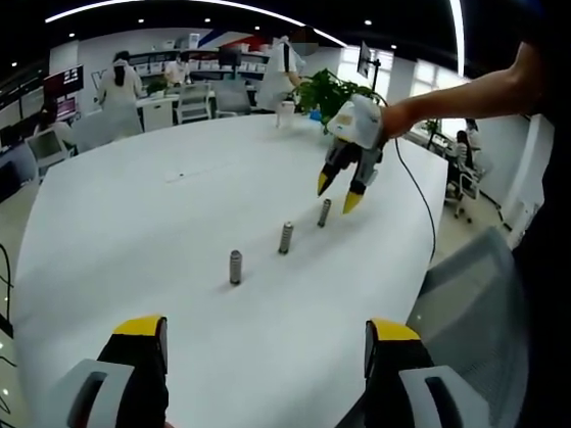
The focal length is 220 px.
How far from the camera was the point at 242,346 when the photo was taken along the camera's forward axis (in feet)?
0.692

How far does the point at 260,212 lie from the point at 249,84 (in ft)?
19.518

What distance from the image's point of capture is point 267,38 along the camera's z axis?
4.872m

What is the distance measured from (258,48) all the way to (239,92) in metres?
4.436

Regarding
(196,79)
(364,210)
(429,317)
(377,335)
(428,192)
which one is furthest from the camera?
(196,79)

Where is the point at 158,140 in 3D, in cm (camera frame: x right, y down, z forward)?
(-52.4, -31.6, 75.7)

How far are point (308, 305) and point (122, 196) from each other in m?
0.475

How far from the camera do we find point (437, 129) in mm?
2230

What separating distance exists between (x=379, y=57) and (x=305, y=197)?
6340 mm

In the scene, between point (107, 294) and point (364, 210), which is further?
point (364, 210)

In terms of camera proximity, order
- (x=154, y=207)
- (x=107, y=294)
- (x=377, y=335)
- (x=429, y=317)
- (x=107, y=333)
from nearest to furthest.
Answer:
1. (x=377, y=335)
2. (x=107, y=333)
3. (x=107, y=294)
4. (x=429, y=317)
5. (x=154, y=207)

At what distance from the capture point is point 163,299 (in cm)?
23.8

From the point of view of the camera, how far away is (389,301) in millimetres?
289

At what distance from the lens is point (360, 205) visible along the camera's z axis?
1.682 feet

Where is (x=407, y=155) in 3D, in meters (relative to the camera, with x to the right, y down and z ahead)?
(0.724, -0.349, 1.106)

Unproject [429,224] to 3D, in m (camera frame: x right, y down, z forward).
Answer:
(0.398, 0.023, 0.500)

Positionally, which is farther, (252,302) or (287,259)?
(287,259)

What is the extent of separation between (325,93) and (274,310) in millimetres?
790

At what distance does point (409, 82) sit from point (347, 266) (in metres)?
5.971

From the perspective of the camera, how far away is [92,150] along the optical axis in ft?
2.171

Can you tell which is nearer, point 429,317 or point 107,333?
point 107,333

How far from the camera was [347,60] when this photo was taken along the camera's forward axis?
4833 millimetres

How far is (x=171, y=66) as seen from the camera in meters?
3.246
